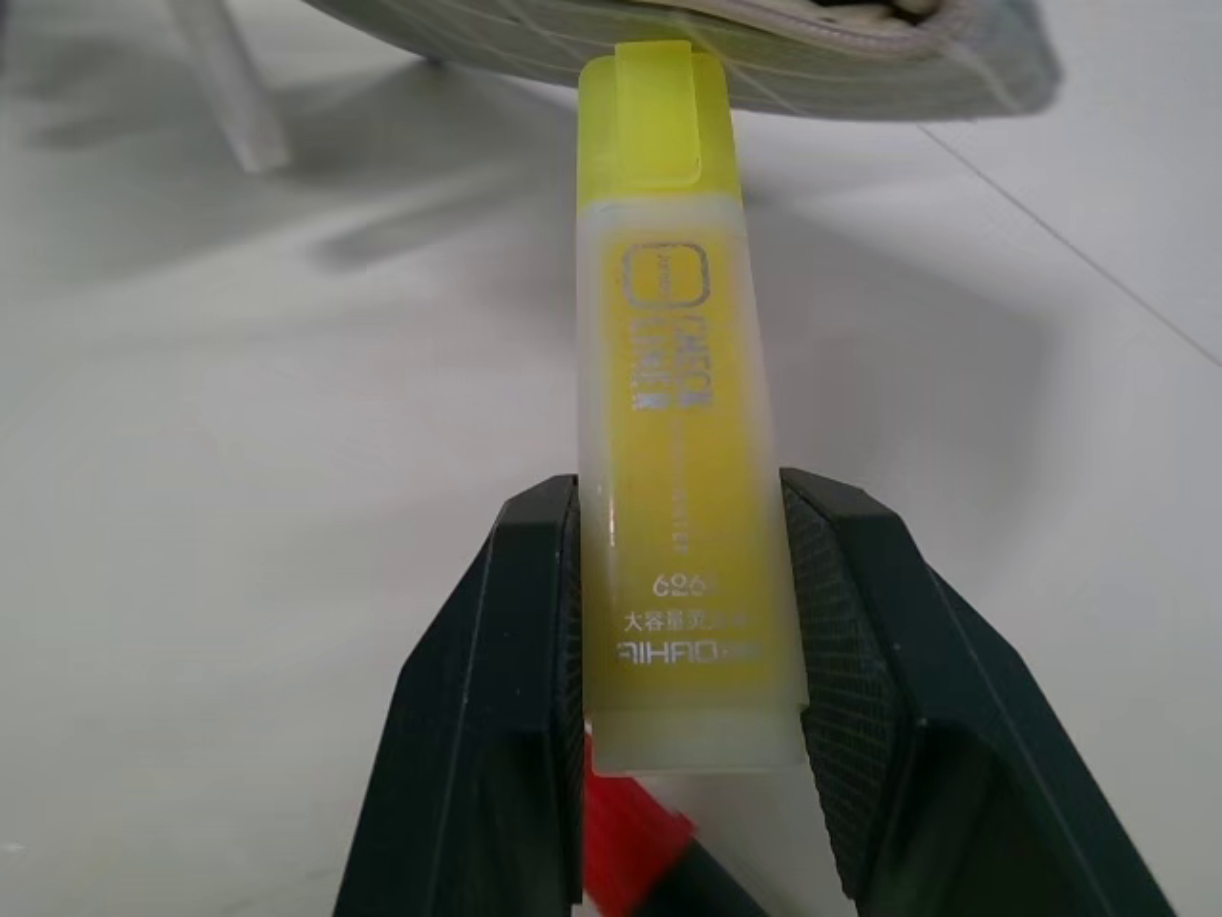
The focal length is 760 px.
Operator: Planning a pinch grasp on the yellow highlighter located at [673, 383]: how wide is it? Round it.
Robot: 1 in
